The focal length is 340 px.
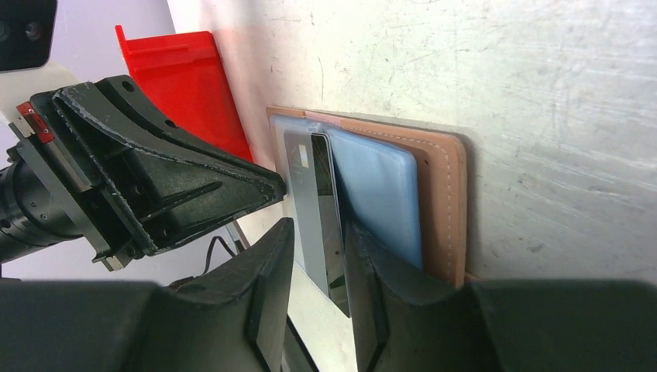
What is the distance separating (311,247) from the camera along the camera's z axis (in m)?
0.184

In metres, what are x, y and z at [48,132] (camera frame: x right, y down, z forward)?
(-0.136, -0.026, 0.163)

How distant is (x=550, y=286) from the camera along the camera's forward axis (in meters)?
0.033

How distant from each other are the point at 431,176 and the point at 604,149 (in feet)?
0.143

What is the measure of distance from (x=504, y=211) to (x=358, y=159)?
5.6 cm

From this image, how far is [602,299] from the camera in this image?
32mm

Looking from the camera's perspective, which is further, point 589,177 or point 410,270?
point 410,270

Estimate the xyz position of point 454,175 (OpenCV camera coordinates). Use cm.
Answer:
(3.5, -0.3, 9.0)

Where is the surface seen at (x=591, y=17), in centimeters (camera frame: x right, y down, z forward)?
(4.4, -2.8, 5.4)

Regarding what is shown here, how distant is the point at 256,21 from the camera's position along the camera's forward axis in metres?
0.197

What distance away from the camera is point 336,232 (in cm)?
16.0

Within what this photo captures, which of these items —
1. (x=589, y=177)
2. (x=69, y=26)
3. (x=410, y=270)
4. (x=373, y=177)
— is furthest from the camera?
(x=69, y=26)

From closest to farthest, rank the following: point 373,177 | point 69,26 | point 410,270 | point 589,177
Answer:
point 589,177 → point 410,270 → point 373,177 → point 69,26

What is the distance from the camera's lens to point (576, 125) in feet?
0.201

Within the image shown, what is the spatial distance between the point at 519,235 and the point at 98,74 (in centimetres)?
70.4

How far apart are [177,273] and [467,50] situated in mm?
857

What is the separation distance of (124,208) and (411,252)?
15.8cm

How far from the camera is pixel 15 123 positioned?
0.524 ft

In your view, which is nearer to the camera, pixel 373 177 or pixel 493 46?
pixel 493 46

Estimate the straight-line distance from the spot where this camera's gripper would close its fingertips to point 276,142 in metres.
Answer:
0.074

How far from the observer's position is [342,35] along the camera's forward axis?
0.396ft

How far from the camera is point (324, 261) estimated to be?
0.167m

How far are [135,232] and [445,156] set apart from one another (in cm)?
17.6

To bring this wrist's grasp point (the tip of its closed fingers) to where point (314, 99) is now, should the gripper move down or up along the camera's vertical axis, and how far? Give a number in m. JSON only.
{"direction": "up", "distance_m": 0.059}

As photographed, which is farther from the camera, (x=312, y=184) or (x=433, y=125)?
(x=312, y=184)

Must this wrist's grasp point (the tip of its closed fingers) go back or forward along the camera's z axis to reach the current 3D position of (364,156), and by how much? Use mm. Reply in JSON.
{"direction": "back", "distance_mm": 29}

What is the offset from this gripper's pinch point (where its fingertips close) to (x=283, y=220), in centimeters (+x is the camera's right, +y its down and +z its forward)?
(-1.5, -0.4, -0.9)
